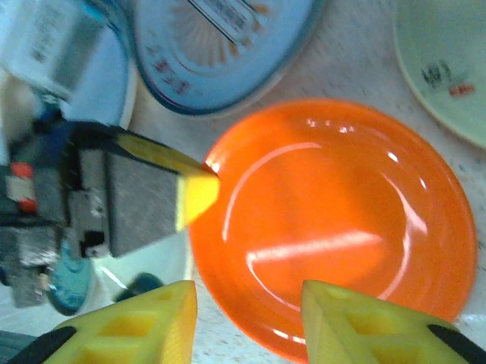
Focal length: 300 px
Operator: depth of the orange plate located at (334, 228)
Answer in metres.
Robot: 0.17
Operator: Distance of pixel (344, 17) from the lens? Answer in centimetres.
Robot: 18
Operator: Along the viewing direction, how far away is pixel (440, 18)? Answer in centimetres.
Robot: 15
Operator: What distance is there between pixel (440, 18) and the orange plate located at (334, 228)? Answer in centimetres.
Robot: 12
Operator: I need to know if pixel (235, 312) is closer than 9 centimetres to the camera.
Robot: no
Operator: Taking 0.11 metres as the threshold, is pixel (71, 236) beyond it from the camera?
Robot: yes
